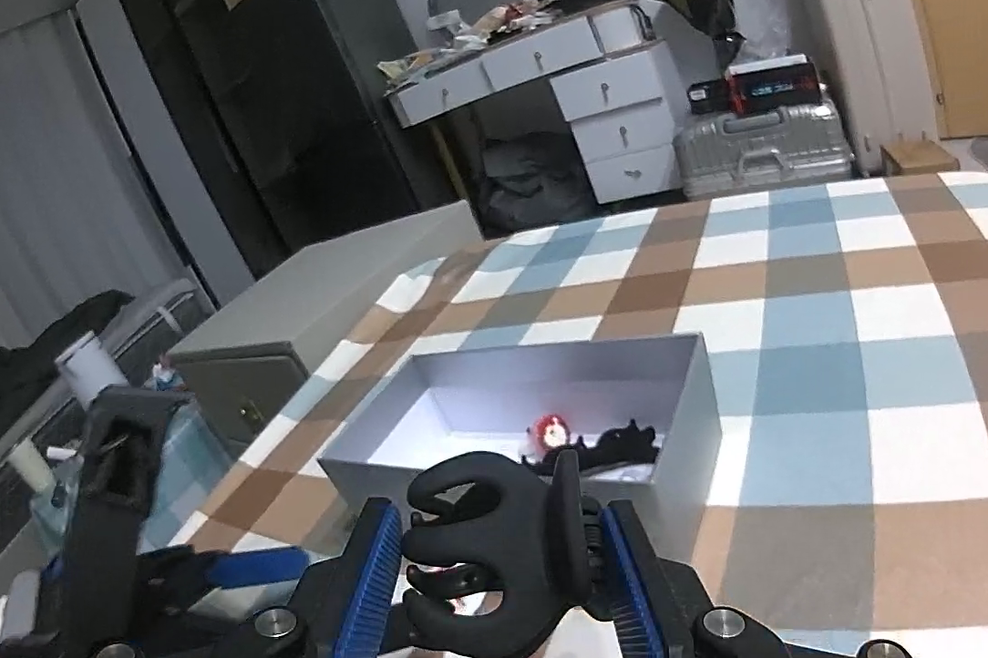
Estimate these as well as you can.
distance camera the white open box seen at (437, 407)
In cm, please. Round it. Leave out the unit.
36
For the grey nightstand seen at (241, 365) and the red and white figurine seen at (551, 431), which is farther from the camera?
grey nightstand
